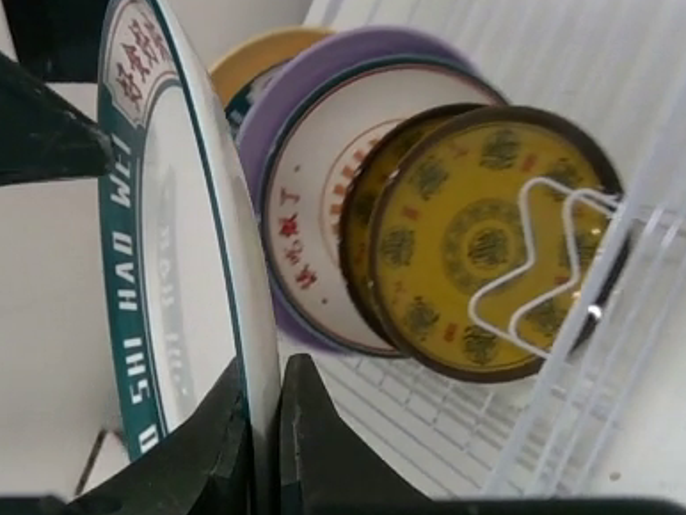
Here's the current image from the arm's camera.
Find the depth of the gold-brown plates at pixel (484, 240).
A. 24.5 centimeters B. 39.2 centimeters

B

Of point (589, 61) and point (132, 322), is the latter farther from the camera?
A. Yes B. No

B

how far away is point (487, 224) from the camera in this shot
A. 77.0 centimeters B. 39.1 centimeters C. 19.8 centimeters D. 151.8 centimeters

B

